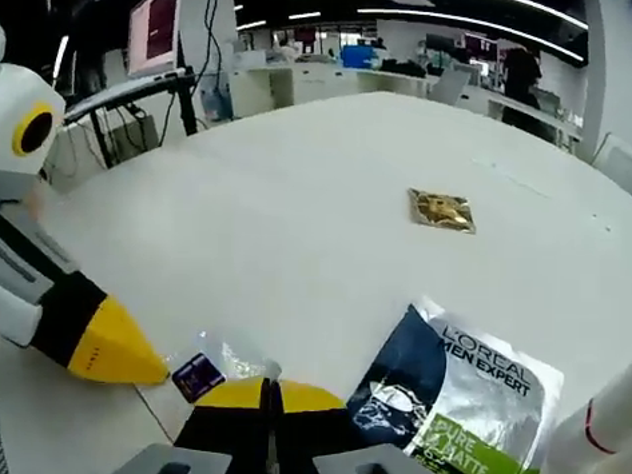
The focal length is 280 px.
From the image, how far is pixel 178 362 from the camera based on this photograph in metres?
0.125

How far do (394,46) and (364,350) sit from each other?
610.3 cm

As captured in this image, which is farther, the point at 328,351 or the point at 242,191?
the point at 242,191

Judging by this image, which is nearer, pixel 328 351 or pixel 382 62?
pixel 328 351

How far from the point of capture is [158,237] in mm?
217

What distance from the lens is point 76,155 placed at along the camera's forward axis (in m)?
1.172

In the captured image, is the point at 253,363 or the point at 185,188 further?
the point at 185,188

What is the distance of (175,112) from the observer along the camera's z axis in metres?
1.865

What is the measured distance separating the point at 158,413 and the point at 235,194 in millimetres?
215

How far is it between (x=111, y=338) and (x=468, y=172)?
40.4 centimetres

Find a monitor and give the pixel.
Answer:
(156, 22)

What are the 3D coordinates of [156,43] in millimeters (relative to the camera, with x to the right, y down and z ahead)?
(-336, -458, 459)

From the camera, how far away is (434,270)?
188mm

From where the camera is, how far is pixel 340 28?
445.4 centimetres

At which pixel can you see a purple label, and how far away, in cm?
[201,373], 12.2 cm

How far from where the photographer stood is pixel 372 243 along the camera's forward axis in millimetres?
211

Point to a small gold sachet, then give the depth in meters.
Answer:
[442, 208], 0.254 meters

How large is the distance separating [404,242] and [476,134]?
1.626 feet

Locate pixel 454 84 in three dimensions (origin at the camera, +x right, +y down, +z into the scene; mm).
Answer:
(1010, -1064, 1606)

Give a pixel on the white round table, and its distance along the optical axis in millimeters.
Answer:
[290,200], 261 millimeters

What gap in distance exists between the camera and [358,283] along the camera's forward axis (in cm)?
17.7
